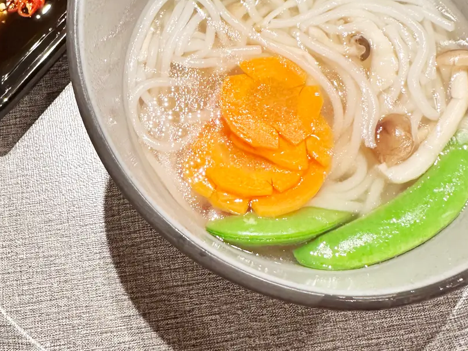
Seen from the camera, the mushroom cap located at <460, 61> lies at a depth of 0.232 m.
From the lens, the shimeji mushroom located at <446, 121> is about 0.226 m away.
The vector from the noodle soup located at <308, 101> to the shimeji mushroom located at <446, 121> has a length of 0.048 m.
